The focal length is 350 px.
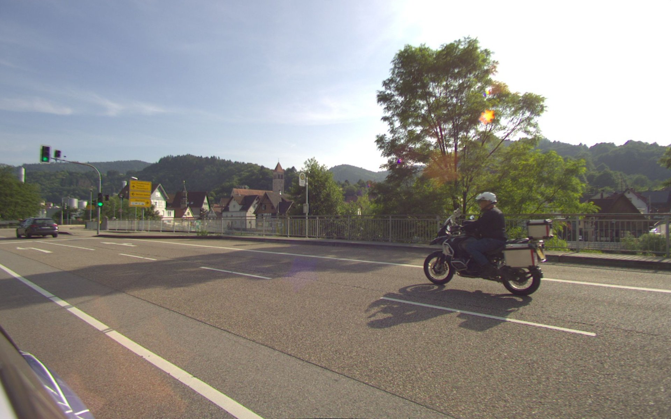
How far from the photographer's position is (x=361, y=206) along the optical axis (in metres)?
26.5

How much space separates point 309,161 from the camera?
26.5 meters

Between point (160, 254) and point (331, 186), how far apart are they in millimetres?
14199

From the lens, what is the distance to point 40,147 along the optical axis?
26.0 metres

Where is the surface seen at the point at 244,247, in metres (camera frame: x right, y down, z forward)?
(-3.98, 1.73, 16.08)

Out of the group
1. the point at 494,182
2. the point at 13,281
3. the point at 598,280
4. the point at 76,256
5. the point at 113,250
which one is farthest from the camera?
the point at 494,182

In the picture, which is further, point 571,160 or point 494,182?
point 494,182

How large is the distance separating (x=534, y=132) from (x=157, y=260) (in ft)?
57.8

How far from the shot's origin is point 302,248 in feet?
48.6

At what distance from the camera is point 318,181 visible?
89.6 feet

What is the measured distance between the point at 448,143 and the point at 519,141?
3847 millimetres

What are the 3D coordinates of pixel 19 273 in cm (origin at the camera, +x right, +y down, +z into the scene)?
(-844, 171, 946)

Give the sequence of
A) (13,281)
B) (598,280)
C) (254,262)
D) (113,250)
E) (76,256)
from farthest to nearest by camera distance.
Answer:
(113,250) → (76,256) → (254,262) → (13,281) → (598,280)

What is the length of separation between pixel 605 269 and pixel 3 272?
44.5 feet

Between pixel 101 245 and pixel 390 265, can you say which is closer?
pixel 390 265

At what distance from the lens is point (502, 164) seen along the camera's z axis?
2107 centimetres

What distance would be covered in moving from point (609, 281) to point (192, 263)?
10043 millimetres

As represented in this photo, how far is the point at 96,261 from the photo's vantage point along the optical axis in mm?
11726

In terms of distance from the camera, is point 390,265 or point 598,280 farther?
point 390,265

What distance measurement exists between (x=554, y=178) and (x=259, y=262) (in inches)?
473

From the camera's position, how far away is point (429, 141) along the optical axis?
2155 cm

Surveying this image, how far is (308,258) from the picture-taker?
447 inches

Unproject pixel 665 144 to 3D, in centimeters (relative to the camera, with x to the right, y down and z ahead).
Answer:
(1423, -264, 1480)
